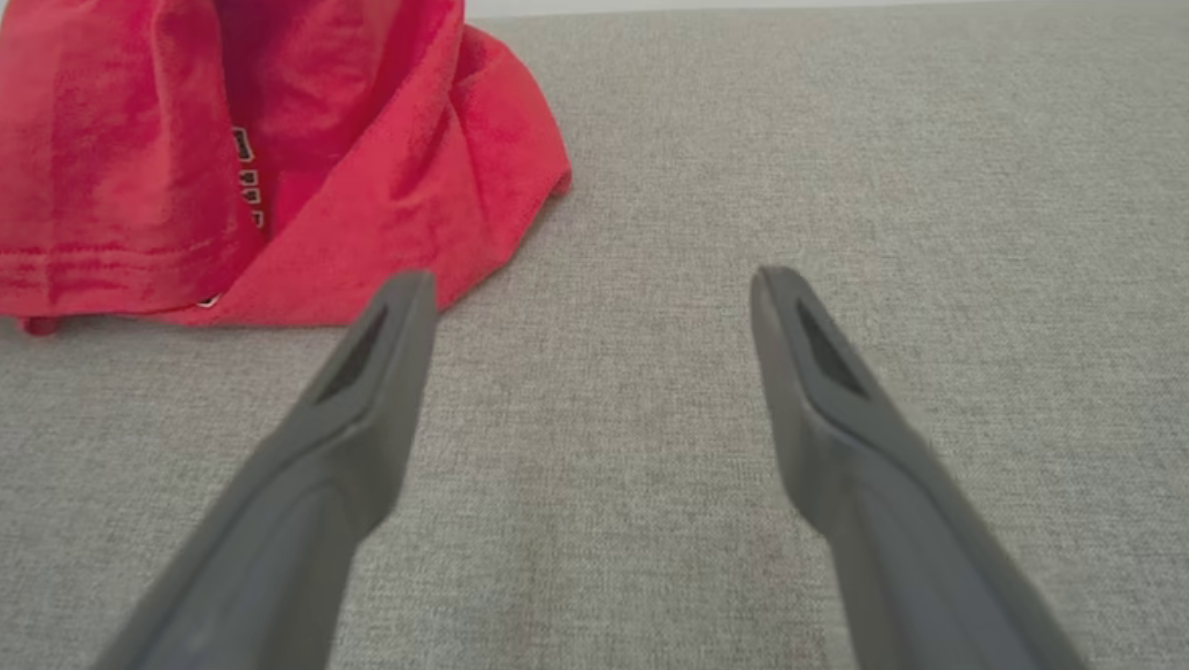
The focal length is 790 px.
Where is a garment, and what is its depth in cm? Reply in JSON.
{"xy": [233, 68], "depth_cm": 21.7}
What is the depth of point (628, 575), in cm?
17.4
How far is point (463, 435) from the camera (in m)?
0.202
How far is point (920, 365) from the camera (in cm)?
21.1
